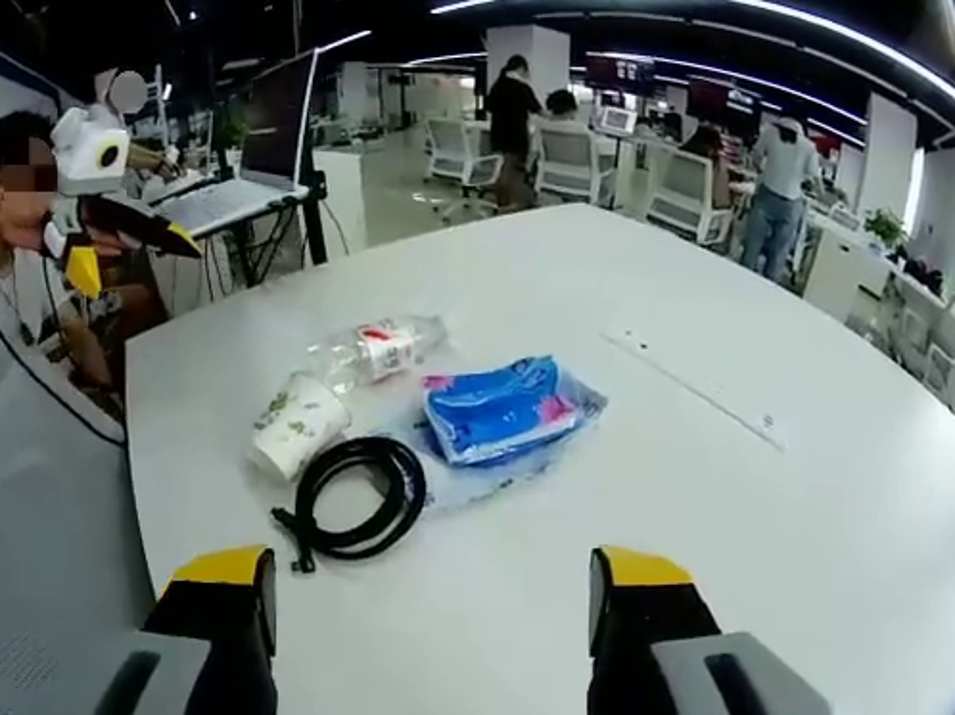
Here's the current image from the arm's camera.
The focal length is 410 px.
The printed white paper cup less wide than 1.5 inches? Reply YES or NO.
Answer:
NO
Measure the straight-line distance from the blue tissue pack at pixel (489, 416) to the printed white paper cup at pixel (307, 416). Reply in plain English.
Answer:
That's roughly 6.2 inches.
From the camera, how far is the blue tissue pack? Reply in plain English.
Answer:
About 13.9 inches from the camera.
